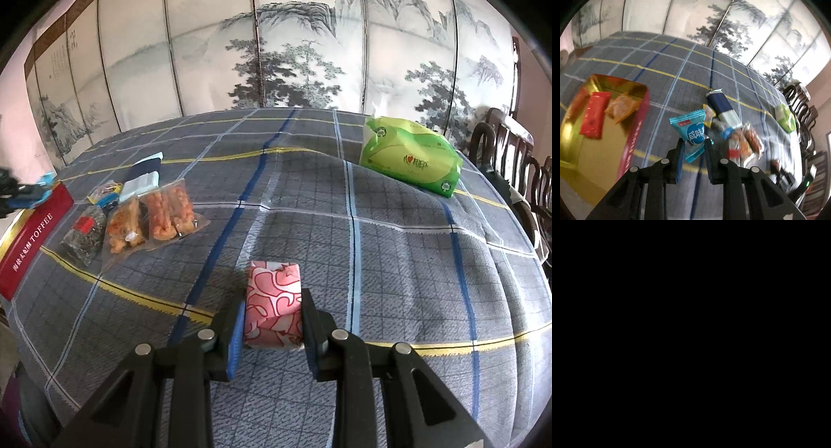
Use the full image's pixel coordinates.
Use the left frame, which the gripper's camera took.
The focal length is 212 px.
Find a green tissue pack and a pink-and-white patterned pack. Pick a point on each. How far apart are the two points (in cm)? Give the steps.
Green tissue pack: at (411, 160), depth ≈ 19.3 cm
Pink-and-white patterned pack: at (274, 304), depth ≈ 10.2 cm
Gap in the image plane ≈ 20.0 cm
Depth gap = 19.3 - 10.2 = 9.1 cm
Distance = √(gap in the image plane² + depth gap²) = √(20.0² + 9.1²) = 22.0 cm
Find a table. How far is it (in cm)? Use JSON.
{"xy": [397, 248], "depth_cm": 14.9}
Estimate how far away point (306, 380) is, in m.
0.094
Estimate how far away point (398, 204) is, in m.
0.177
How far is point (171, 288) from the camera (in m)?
0.136
